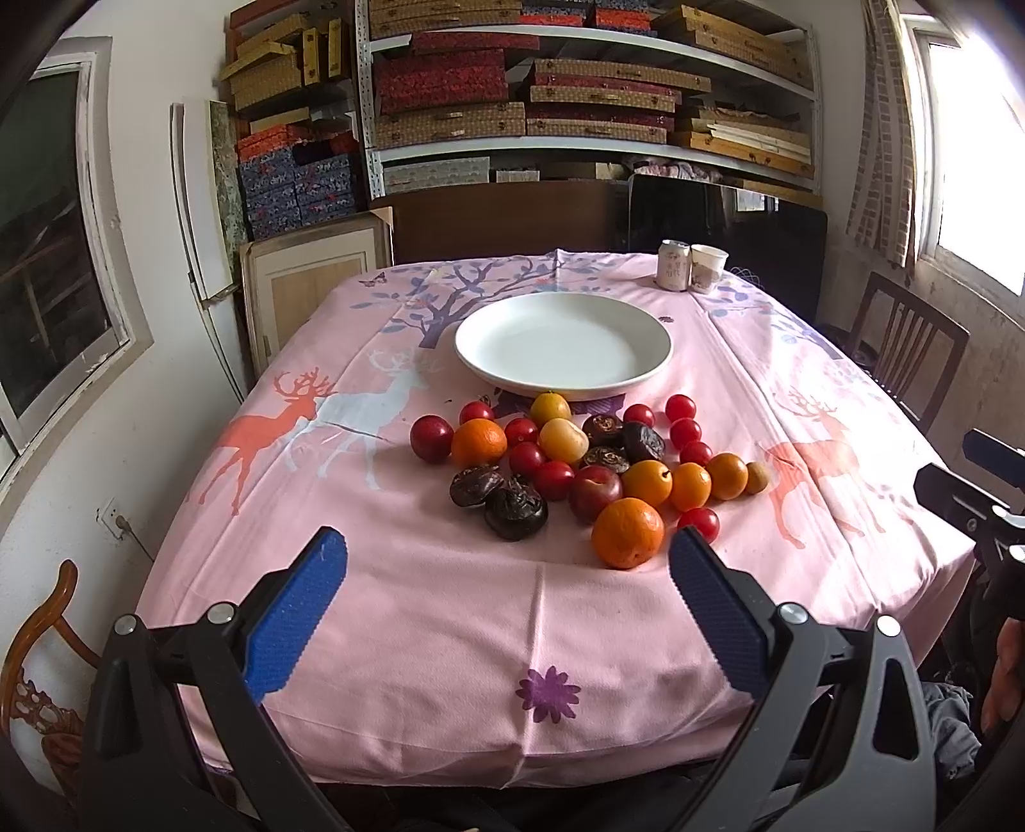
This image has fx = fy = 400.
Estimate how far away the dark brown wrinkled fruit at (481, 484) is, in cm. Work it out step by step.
True size ≈ 4.1 cm
Endpoints: (449, 492), (503, 480)
Size in the image = √((503 − 449)² + (492 − 480)²) = 55 px
Depth = focal length × true size ÷ size in the image = 400 × 4.1 ÷ 55 = 29.8 cm
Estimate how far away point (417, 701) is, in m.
0.174
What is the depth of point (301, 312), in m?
1.344
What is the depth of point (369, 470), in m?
0.330
